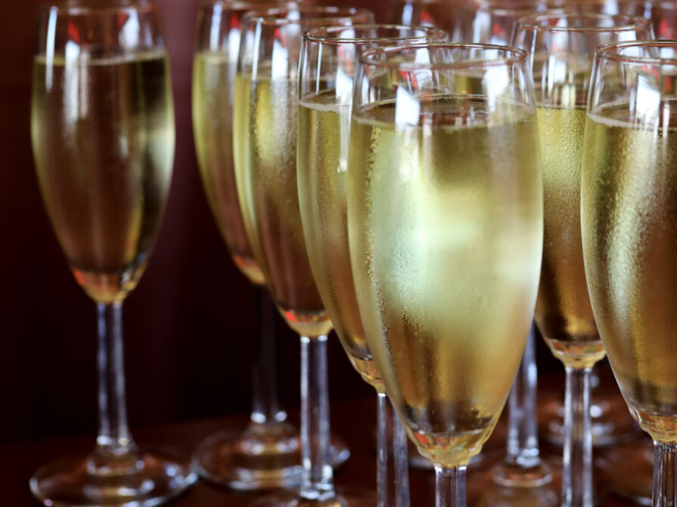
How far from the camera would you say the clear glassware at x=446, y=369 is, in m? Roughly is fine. ~0.59 m
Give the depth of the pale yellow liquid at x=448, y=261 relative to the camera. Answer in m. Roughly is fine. ~0.58 m
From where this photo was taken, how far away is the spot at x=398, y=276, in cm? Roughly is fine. ~58 cm
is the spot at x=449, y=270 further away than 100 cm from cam nope
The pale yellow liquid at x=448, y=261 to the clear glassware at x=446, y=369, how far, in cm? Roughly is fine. ~3 cm
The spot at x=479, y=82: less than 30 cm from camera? nope
